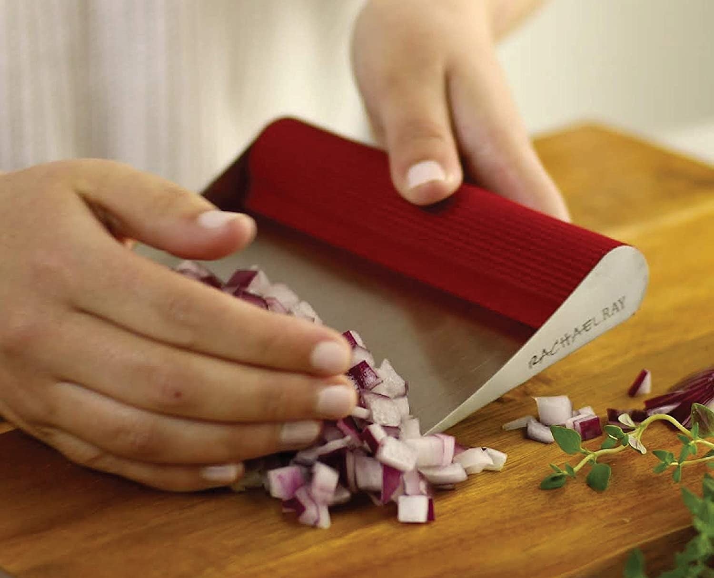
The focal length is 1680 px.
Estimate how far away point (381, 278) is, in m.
0.593
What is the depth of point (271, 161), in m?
0.647
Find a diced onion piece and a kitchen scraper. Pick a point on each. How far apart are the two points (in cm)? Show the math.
Diced onion piece: pixel (444, 474), depth ~ 50.3 cm
Kitchen scraper: pixel (426, 268), depth ~ 59.1 cm
Offset in the image plane ~ 6.3 cm
Depth offset = 59.1 - 50.3 = 8.8 cm
Distance = sqrt(offset in the image plane**2 + depth offset**2) = sqrt(6.3**2 + 8.8**2) = 10.8 cm
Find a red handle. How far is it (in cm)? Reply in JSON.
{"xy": [416, 235], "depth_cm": 59.7}
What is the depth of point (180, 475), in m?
0.495
